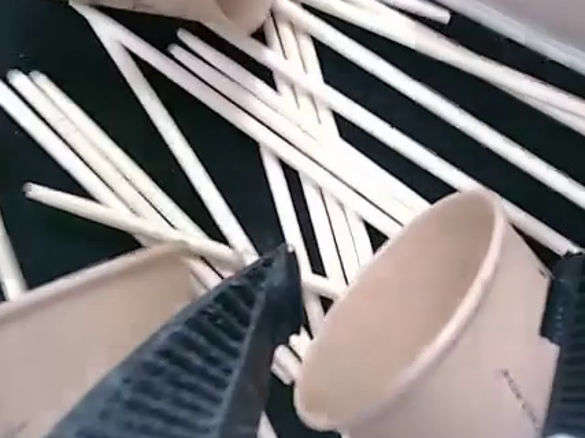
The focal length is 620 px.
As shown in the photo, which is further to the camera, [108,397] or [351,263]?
[351,263]

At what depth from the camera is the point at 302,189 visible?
0.699 feet

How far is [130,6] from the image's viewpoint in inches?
7.83

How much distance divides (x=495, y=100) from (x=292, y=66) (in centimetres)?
7.2

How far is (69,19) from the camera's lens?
228mm

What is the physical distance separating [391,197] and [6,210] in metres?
0.130

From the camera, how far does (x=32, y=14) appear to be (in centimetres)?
22.9

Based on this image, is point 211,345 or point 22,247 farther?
point 22,247

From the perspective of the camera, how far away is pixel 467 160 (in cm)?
21.0

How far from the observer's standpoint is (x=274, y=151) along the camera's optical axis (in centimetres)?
21.2

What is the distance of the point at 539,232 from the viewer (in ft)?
0.673

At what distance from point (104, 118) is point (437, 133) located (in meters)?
0.116

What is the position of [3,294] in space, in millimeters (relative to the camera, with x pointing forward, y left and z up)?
(219, 96, -25)

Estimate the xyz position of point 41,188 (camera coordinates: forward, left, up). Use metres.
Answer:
(0.220, 0.085, 0.011)

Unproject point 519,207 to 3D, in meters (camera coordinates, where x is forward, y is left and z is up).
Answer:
(0.208, -0.078, 0.004)

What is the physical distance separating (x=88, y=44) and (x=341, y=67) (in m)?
0.091

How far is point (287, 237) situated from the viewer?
0.211 m

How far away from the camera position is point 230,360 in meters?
0.105

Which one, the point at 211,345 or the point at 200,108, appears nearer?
the point at 211,345

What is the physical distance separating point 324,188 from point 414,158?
0.107ft

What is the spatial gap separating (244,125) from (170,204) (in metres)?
0.037
